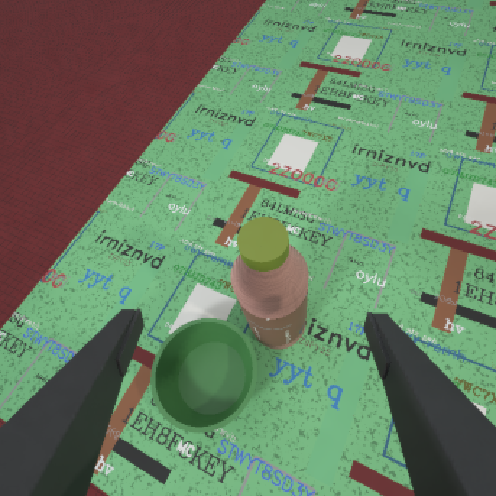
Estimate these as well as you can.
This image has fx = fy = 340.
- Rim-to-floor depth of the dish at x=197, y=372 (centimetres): 3.1 cm
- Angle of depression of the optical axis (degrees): 61 degrees
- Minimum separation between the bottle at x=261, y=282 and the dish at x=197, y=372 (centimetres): 0.7 cm
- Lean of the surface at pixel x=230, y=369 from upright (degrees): 90 degrees
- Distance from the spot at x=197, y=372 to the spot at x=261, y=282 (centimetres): 15.6 cm
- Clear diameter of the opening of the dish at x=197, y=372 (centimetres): 8.3 cm
